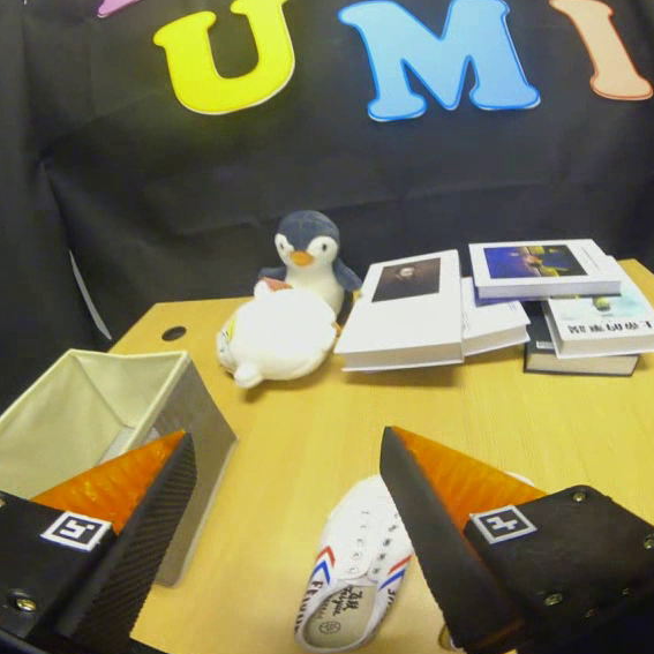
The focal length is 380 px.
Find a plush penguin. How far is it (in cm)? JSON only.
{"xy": [308, 241], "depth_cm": 58.1}
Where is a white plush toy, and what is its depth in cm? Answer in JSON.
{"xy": [278, 333], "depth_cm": 51.8}
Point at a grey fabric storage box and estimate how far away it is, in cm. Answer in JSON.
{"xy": [109, 403], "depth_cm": 45.7}
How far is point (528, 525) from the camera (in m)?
0.06
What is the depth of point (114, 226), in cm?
96.0
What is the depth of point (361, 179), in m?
0.72
